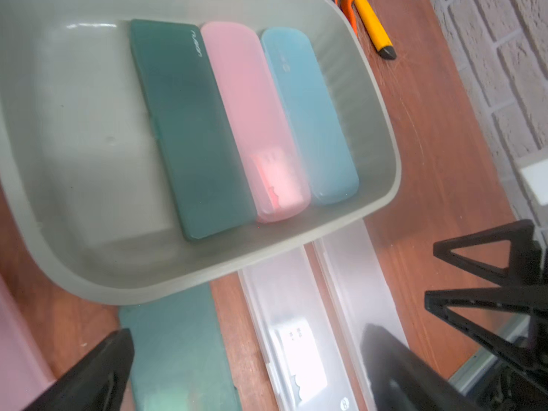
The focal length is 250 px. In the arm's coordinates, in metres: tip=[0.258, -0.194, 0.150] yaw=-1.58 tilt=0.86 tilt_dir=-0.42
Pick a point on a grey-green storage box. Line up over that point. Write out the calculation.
Grey-green storage box: at (61, 121)
Going straight down, the gripper lands at: (189, 307)
Gap right in the image ≈ -0.110 m
Gap up in the image ≈ 0.136 m
Image right, in the arm's axes = (cos(yaw), sin(yaw)) = (cos(-1.58), sin(-1.58)) = (-0.009, -1.000)
Image up, in the arm's axes = (-sin(yaw), cos(yaw)) = (1.000, -0.009)
Move = gap right × image right + gap up × image up = -0.110 × (-0.009, -1.000) + 0.136 × (1.000, -0.009) = (0.137, 0.109) m
New position = tip + move = (0.258, -0.194) + (0.137, 0.109) = (0.395, -0.085) m
Length of the move = √(0.137² + 0.109²) = 0.175 m
Lined up to begin with (within 0.02 m)? 0.175 ≥ 0.02, so no
